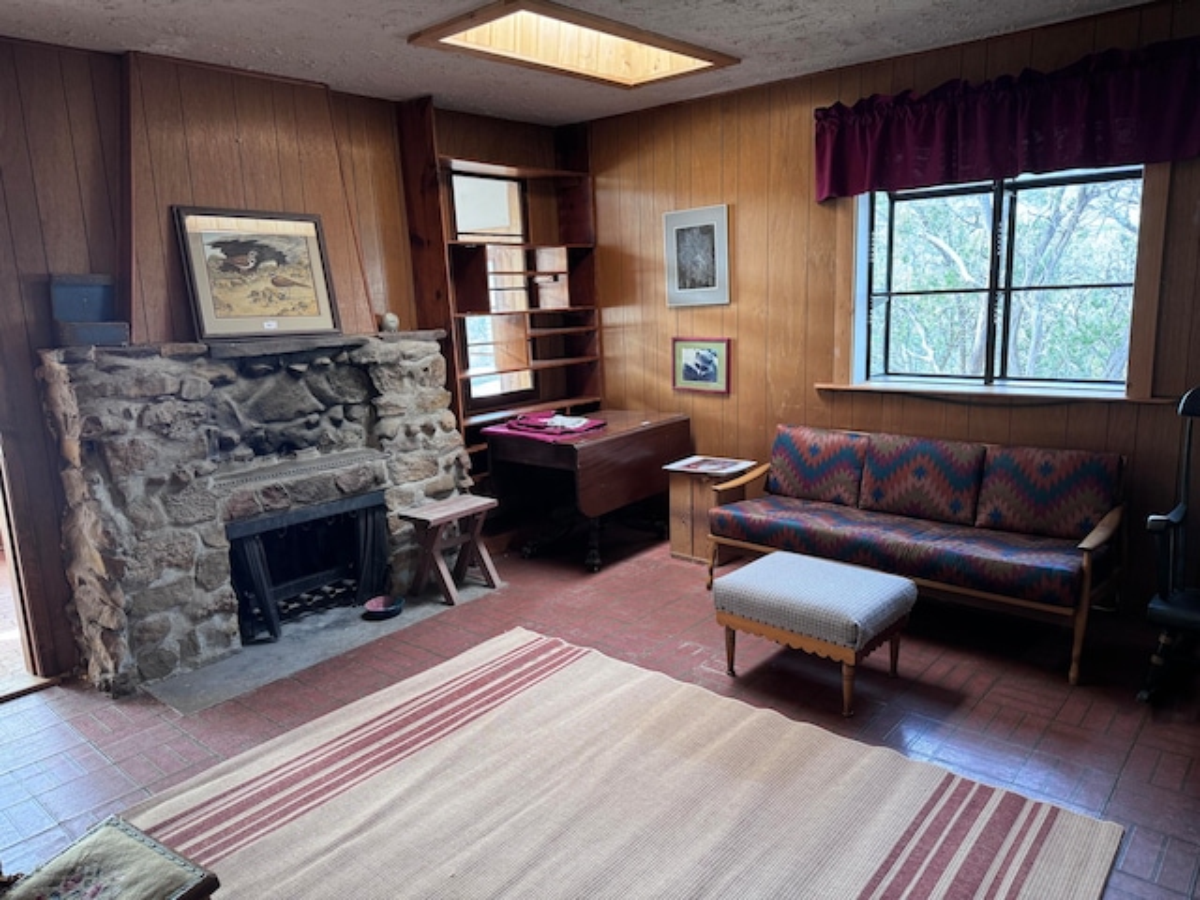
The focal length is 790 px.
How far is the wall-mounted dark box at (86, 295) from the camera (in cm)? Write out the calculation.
Opposite edges: (50, 298), (116, 298)
True span ≈ 26.3 cm
Span in pixels = 116 - 50 = 66 px
Distance from the camera = focal length × true span / span in pixels = 790 × 26.3 / 66 = 314.8 cm
